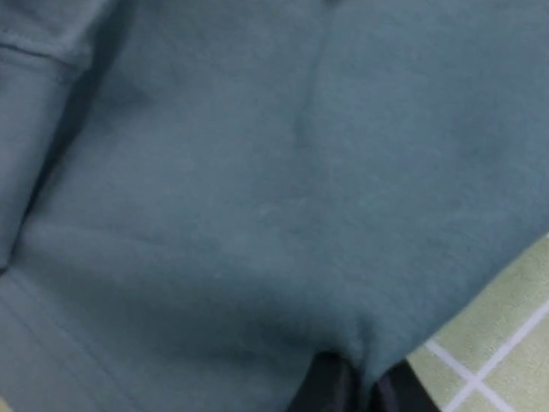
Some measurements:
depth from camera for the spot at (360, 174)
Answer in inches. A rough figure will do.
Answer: ~7 inches
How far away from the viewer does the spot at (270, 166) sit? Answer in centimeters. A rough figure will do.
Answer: ~18 centimeters
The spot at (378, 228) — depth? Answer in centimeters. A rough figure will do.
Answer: ~16 centimeters
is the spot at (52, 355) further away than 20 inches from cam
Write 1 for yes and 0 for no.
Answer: 0
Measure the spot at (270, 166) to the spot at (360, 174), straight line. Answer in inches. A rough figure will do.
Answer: ~1 inch
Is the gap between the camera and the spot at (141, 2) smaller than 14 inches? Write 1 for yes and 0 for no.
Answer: 1
